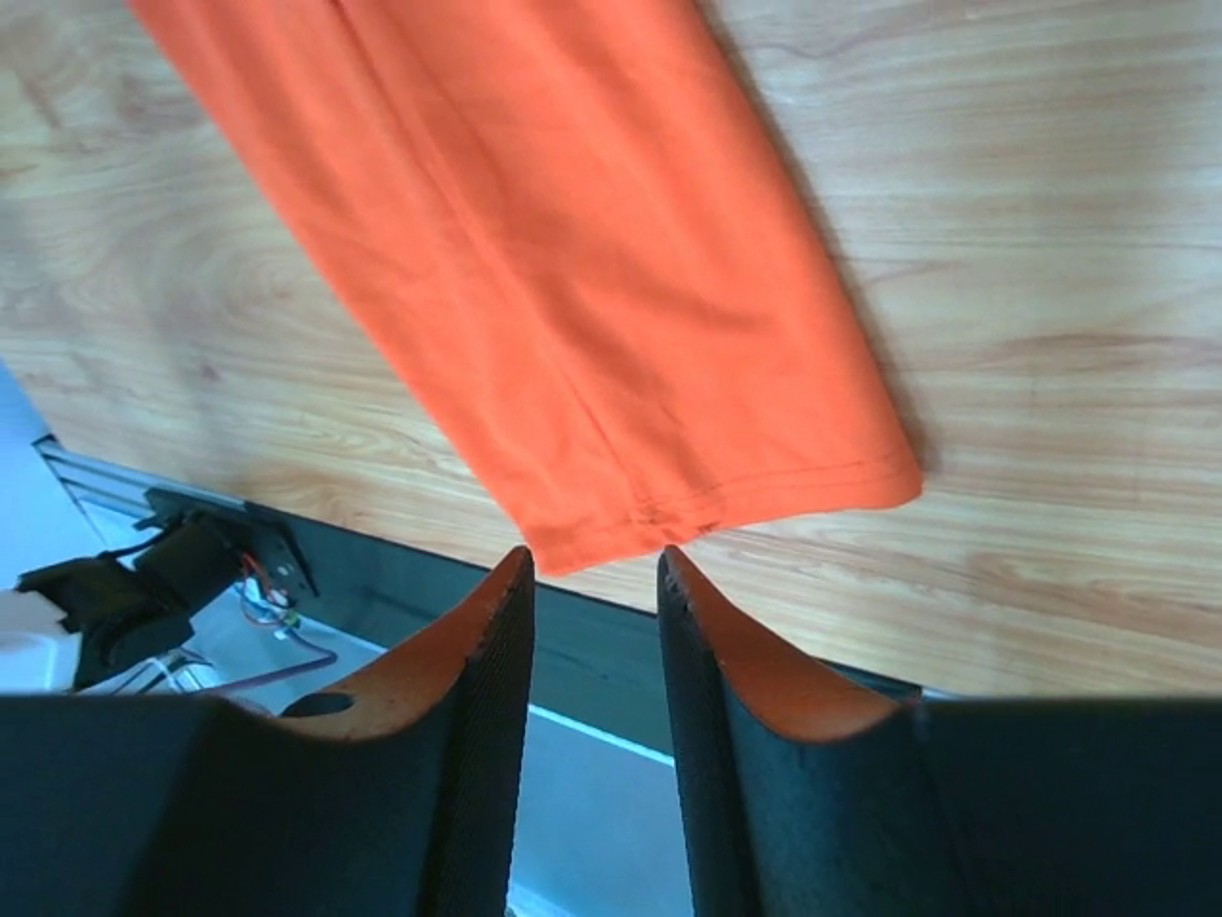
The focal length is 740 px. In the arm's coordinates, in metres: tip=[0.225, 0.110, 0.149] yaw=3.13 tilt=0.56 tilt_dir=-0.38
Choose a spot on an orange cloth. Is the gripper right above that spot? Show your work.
Orange cloth: at (541, 191)
Going straight down, the gripper lands at: (805, 302)
Offset right in the image ≈ -0.097 m
Offset up in the image ≈ 0.021 m
Image right, in the arm's axes = (cos(yaw), sin(yaw)) = (cos(3.13), sin(3.13)) = (-1.000, 0.012)
Image up, in the arm's axes = (-sin(yaw), cos(yaw)) = (-0.012, -1.000)
Move = offset right × image right + offset up × image up = -0.097 × (-1.000, 0.012) + 0.021 × (-0.012, -1.000) = (0.097, -0.022) m
Goal = tip + move = (0.225, 0.110) + (0.097, -0.022) = (0.322, 0.088) m
Distance to move = √(0.097² + (-0.022)²) = 0.099 m
Lined up (within 0.02 m)? 0.099 ≥ 0.02, so no
